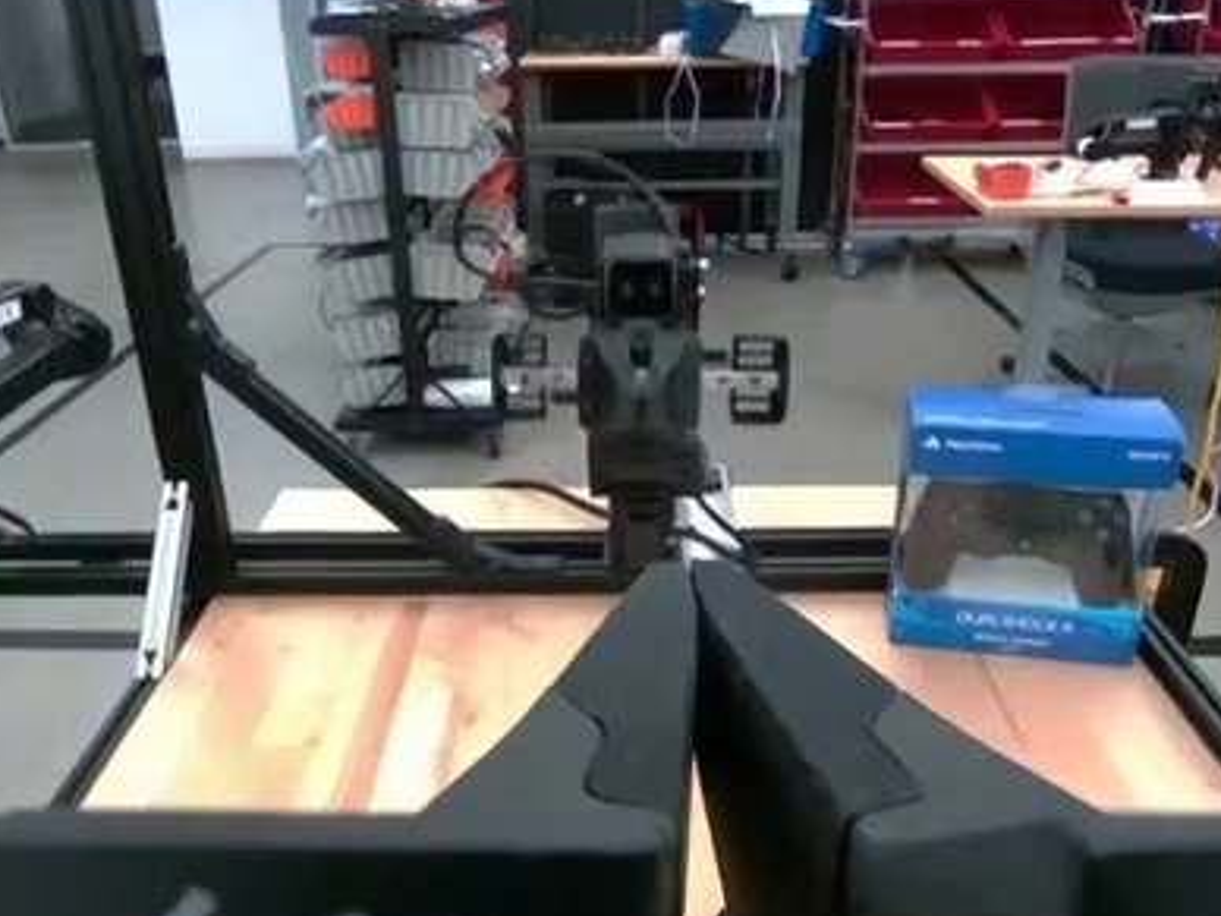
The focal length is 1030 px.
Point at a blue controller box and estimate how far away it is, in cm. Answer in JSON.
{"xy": [1036, 467], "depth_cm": 66.5}
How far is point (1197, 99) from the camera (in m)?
2.361
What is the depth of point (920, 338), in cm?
331.9
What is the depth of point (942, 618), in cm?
73.0
